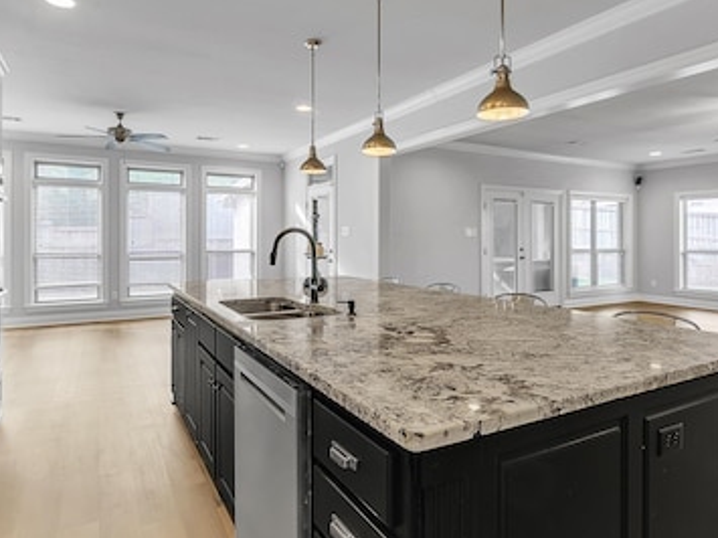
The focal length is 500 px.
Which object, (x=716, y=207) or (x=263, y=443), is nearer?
(x=263, y=443)

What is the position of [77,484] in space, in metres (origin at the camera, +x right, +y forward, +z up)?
(-1.50, 2.67, -1.13)

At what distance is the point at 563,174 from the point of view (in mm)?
8528

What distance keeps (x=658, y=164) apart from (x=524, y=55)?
6705 mm

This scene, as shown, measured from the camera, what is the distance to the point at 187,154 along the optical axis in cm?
794

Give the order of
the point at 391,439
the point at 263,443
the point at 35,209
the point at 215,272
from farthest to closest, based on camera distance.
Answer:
the point at 215,272
the point at 35,209
the point at 263,443
the point at 391,439

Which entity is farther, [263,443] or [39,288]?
[39,288]

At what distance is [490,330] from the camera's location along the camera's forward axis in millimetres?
2034

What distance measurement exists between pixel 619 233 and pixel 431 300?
7.97 m

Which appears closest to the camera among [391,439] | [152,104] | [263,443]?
[391,439]

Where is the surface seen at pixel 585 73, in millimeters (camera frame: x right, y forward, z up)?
(1575, 3466, 1376)

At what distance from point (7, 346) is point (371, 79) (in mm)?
5196

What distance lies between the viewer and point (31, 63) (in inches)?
158

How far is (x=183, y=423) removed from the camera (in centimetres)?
349

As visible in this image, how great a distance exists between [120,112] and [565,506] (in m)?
6.00

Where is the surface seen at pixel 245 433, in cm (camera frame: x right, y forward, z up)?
(-42, 186, -60)

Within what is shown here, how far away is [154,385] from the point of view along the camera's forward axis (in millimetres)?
4415

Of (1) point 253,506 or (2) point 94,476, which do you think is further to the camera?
(2) point 94,476

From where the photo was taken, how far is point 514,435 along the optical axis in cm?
121

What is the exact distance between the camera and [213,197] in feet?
27.4

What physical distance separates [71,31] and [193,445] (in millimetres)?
2985

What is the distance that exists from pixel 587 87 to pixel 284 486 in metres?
3.25

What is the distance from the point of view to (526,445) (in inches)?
48.6
